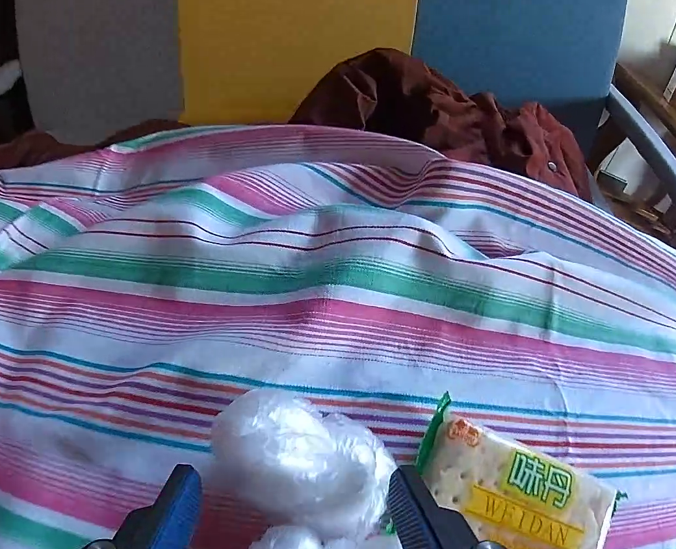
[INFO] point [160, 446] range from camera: 13.4 cm
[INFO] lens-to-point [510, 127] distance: 34.4 cm
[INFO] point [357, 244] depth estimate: 17.9 cm
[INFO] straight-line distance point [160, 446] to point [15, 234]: 18.4 cm
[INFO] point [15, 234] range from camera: 19.9 cm
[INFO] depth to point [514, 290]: 18.8 cm
